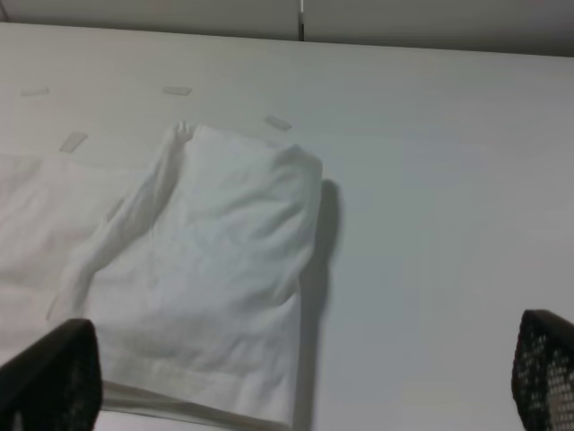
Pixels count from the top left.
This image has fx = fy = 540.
1. What distance is the spot at (256, 132) from the camera at? Give it in mm.
570 mm
2. What is the range offset of the spot at (469, 170) behind the spot at (473, 400)? Give it in mm.
159 mm
3. How far away from the viewer does the spot at (259, 118) sit? Give it in mm.
587 mm
4. how much farther is the spot at (522, 159) compared to the spot at (131, 282)
Give it in mm.
142 mm
5. distance camera the spot at (211, 396)
Give it in mm.
364 mm
6. Please estimate how far the spot at (256, 132) lies from the spot at (131, 282). Give it in mm.
239 mm
